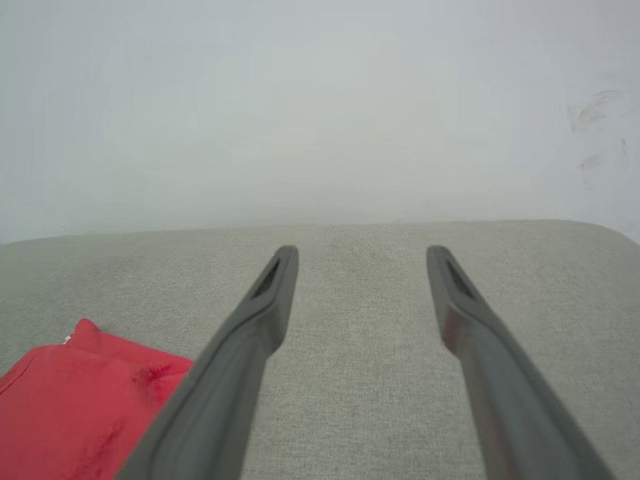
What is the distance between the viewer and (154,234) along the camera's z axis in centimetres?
57.7

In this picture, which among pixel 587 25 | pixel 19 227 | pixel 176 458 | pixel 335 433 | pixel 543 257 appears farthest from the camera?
pixel 19 227

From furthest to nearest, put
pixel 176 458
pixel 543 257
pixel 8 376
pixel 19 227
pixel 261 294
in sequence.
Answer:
pixel 19 227
pixel 543 257
pixel 8 376
pixel 261 294
pixel 176 458

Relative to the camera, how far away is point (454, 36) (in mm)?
476

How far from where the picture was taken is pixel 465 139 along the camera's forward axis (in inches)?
21.68

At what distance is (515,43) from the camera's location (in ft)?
1.516

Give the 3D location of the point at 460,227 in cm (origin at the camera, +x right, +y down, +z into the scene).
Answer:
(20.0, -1.8, 44.5)

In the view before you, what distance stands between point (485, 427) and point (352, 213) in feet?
2.023

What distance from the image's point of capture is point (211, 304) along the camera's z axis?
14.34 inches

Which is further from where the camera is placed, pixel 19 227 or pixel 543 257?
pixel 19 227

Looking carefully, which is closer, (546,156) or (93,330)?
(93,330)

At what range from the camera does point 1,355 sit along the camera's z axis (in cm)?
34.9

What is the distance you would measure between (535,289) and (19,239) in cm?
115.8

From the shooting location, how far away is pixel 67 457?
0.773ft

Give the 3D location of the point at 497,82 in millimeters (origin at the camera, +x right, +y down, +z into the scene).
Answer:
(288, -259, 495)

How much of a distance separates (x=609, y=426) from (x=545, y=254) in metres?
0.213

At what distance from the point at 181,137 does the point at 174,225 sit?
21.0 centimetres

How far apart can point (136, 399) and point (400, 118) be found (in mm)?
527

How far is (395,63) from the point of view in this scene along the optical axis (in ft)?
1.686

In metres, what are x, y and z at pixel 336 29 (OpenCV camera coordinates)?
(0.026, -0.334, 0.506)

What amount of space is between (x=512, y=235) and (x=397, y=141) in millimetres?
269

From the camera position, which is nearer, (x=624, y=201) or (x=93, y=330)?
(x=93, y=330)

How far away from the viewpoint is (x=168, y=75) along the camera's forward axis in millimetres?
598
